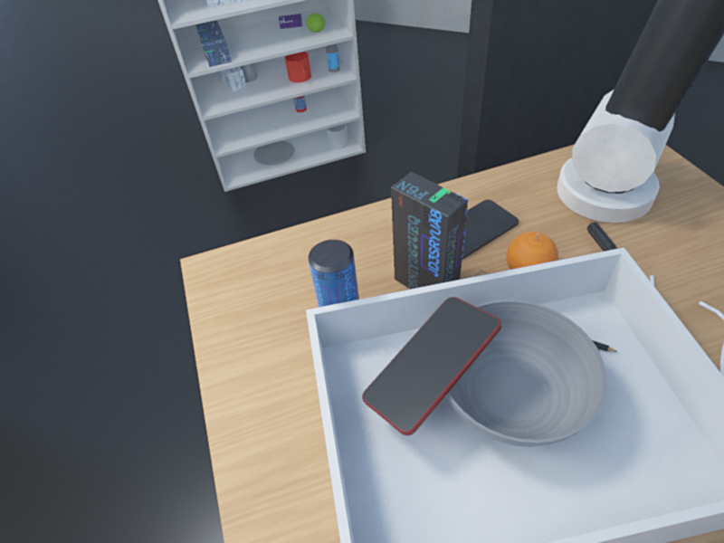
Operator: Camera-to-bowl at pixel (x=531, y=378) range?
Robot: Its depth is about 59.8cm.
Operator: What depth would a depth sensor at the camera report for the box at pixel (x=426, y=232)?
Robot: 60.3cm from the camera.
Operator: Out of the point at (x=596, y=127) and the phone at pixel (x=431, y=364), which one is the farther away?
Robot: It's the point at (x=596, y=127).
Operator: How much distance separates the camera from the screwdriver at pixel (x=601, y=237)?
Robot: The depth is 72.8cm.
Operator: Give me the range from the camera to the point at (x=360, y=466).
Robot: I'd estimate 54.8cm.
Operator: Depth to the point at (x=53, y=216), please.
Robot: Maybe 196.9cm.
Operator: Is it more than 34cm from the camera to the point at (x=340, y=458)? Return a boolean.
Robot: true
